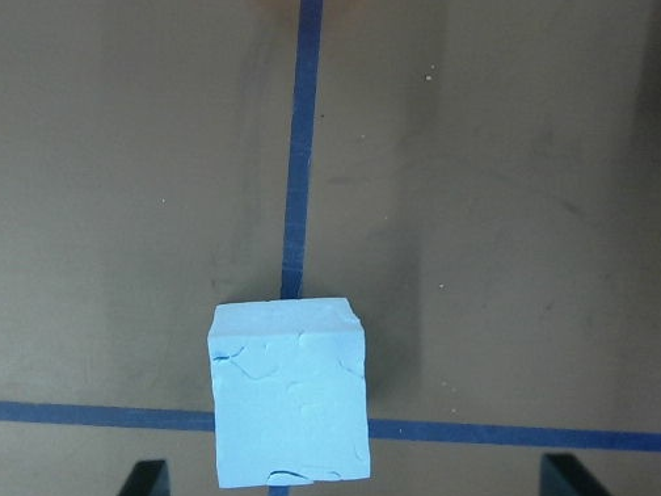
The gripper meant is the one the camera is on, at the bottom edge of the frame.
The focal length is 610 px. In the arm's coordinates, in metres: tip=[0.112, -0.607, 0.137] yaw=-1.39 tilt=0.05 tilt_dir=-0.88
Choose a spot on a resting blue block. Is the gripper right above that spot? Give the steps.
Resting blue block: at (286, 358)
Where the gripper would land: (330, 390)
Offset right in the picture: about -0.017 m
Offset up in the picture: about 0.012 m
Picture right, in the arm's axes = (cos(yaw), sin(yaw)) = (cos(-1.39), sin(-1.39)) = (0.180, -0.984)
Picture up, in the arm's axes = (-sin(yaw), cos(yaw)) = (0.984, 0.180)
Move = offset right * picture right + offset up * picture up = -0.017 * (0.180, -0.984) + 0.012 * (0.984, 0.180) = (0.009, 0.019) m
Goal = tip + move = (0.112, -0.607) + (0.009, 0.019) = (0.121, -0.588) m
Length of the move = sqrt(0.009^2 + 0.019^2) = 0.021 m
Lined up (within 0.02 m)? 0.021 >= 0.02, so no
